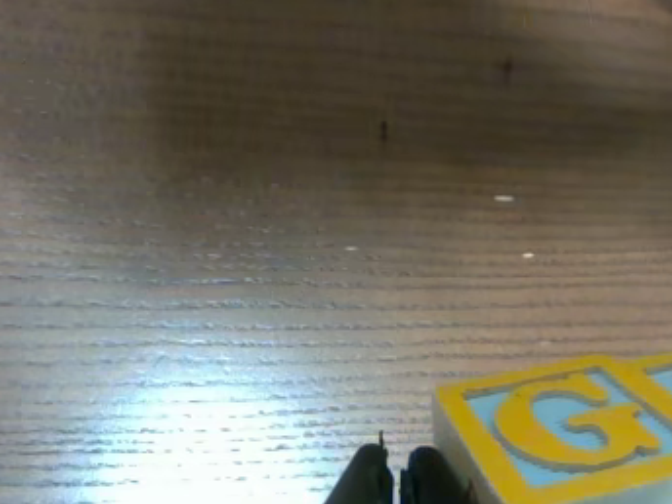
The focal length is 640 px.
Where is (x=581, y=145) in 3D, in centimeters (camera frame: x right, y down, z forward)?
(6.9, -3.0, 17.2)

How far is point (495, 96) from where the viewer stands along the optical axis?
0.546ft

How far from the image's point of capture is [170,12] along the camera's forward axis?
0.151m

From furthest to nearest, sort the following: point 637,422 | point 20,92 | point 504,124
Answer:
point 504,124
point 20,92
point 637,422

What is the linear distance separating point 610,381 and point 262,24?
0.114m

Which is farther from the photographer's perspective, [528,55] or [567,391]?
[528,55]

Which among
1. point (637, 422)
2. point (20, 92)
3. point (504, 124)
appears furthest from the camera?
point (504, 124)

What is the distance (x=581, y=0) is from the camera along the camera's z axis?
16.7 cm

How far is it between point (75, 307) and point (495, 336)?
0.108 m

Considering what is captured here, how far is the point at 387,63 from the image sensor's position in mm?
161

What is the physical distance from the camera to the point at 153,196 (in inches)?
6.11

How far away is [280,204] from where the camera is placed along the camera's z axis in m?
0.160

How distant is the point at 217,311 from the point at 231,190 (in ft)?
0.099

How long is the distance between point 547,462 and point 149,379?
11.3 cm

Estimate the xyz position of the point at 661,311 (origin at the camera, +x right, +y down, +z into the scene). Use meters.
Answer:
(0.099, 0.018, 0.184)

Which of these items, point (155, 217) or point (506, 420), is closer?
point (506, 420)

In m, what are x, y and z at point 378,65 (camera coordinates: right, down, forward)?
(0.011, -0.047, 0.160)

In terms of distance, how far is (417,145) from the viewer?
0.164m

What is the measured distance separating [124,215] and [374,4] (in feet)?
0.261

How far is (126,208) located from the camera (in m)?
0.155

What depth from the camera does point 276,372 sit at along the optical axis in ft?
0.543

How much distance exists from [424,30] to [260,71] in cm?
4.3

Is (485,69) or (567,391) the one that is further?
(485,69)
